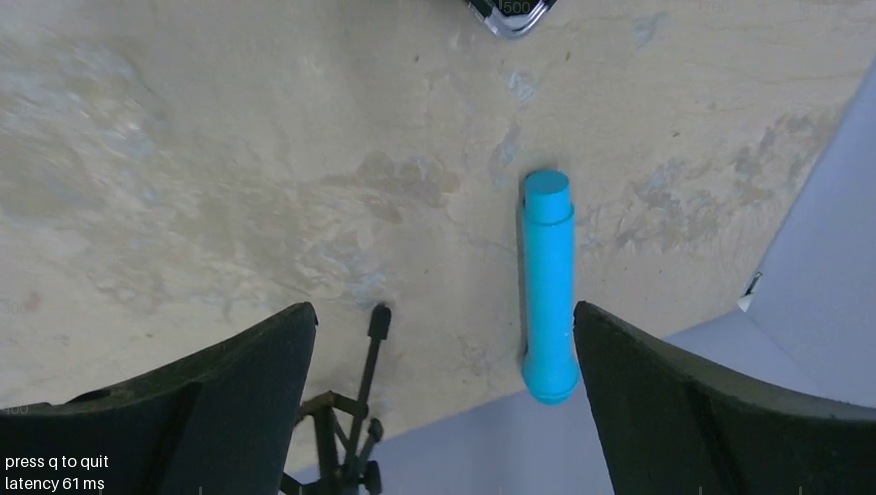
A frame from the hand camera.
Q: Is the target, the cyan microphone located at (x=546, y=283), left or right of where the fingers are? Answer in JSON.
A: {"value": "right"}
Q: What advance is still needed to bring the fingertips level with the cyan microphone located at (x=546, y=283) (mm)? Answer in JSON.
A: {"value_mm": 105}
